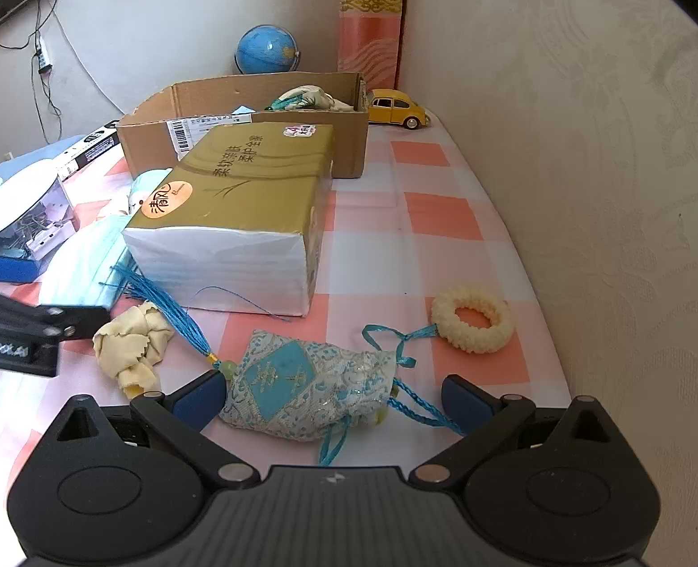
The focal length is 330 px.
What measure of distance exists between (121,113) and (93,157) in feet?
3.663

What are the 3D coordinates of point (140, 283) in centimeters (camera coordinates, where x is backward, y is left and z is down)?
(-15.9, 11.5, -0.1)

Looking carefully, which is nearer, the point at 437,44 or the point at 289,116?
the point at 289,116

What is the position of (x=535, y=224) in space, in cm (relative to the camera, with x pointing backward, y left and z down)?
(-21.2, -13.5, -4.4)

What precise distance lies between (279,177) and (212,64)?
1.223 metres

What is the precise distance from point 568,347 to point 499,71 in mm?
248

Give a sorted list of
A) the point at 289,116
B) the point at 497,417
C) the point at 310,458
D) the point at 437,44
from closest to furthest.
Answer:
the point at 497,417
the point at 310,458
the point at 289,116
the point at 437,44

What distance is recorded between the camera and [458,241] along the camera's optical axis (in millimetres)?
231

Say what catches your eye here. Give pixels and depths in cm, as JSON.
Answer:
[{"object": "blue tassel", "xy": [163, 301], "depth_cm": 15.9}, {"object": "gold tissue pack", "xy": [244, 202], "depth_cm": 14.9}, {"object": "cream scrunchie", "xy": [472, 319], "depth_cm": 18.0}, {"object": "open cardboard box", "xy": [348, 145], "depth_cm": 25.5}, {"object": "crumpled cream cloth", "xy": [132, 346], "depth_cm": 13.6}]

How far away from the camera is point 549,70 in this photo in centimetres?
17.1

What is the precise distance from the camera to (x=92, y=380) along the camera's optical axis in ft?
0.456

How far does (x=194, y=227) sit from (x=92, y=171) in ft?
1.095

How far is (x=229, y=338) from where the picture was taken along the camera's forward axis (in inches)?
6.59

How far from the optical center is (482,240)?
234mm

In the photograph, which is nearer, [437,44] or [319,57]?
[437,44]

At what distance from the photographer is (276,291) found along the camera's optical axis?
16.3 cm

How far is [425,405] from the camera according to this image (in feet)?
0.474

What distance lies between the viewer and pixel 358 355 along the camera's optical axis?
125mm
